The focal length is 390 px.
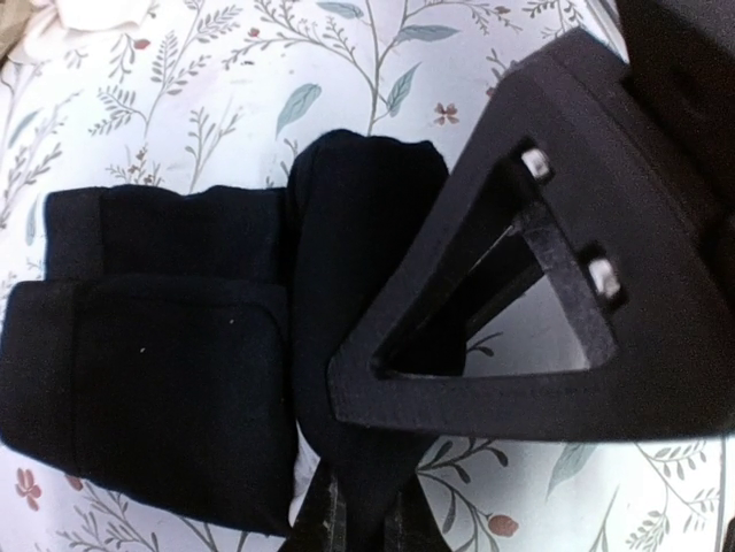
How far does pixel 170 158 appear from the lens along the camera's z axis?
0.131 meters

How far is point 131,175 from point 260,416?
0.104m

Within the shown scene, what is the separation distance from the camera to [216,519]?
0.089 meters

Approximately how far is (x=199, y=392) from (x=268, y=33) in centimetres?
14.6

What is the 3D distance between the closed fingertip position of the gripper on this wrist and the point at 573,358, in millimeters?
73

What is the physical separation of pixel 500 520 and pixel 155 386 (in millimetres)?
108

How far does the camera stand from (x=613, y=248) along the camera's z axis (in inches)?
1.55

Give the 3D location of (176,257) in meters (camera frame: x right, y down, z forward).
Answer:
(-0.052, -0.004, 0.100)

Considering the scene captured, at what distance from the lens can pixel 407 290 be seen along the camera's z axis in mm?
75

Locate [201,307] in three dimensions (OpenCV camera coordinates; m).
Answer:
(-0.042, 0.010, 0.095)

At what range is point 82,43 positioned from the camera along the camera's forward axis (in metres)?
0.152

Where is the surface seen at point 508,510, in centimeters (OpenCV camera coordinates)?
(4.4, 7.4, 10.0)

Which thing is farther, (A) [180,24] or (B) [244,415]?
(A) [180,24]

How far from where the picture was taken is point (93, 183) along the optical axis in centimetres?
12.9

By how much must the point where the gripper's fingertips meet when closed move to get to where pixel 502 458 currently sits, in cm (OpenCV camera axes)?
(4.1, 0.5, 1.1)

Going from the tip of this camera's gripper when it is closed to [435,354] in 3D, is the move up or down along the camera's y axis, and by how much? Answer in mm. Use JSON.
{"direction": "up", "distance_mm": 32}

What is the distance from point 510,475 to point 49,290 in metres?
0.149

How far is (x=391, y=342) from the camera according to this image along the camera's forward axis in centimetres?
7.9

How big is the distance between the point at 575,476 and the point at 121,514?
0.499 feet

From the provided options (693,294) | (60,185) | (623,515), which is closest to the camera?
(693,294)

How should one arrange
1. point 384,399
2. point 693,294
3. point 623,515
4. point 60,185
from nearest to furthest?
point 693,294 → point 384,399 → point 623,515 → point 60,185

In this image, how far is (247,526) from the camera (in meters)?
0.092

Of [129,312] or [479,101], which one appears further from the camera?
[479,101]

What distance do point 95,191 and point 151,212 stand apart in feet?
0.081

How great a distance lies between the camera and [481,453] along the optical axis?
0.105 m

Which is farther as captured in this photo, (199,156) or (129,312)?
(199,156)

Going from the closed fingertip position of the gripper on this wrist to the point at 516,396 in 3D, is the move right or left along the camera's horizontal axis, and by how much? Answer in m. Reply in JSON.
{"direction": "right", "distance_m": 0.020}
